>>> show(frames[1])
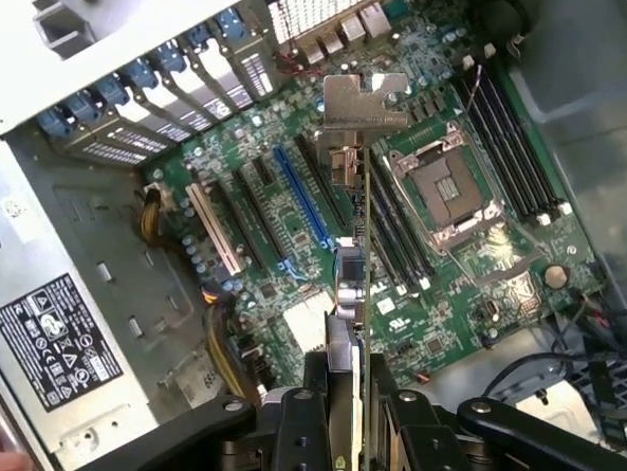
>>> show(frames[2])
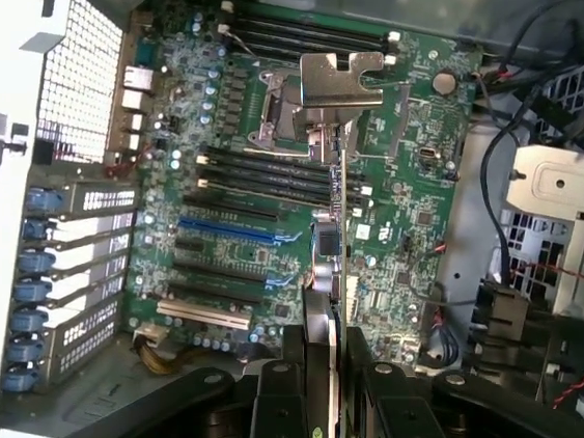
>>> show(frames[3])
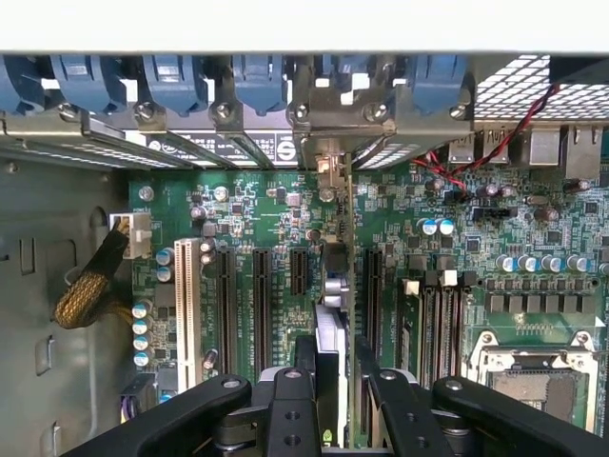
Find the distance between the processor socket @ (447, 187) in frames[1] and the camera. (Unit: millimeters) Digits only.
362

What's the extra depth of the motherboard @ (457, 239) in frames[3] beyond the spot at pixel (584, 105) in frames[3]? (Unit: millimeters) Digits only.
73

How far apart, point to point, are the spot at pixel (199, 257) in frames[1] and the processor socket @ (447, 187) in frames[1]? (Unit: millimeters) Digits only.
225

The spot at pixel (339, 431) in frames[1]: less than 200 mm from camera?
Yes.

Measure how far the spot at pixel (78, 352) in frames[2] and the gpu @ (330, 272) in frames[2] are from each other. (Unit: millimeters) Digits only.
263

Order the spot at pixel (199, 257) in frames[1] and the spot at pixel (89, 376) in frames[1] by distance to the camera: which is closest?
spot at pixel (89, 376) in frames[1]

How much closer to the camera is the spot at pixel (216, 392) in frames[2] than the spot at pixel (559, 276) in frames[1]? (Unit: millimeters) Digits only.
265

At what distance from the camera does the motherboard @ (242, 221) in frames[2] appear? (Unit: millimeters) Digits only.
377

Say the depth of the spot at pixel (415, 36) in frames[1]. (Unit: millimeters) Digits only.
357

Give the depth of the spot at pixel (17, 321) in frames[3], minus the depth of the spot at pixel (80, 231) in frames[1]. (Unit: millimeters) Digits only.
-111

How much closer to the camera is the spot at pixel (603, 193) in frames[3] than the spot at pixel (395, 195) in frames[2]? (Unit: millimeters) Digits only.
163

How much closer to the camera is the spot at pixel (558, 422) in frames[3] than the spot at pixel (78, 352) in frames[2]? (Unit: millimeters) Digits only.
234

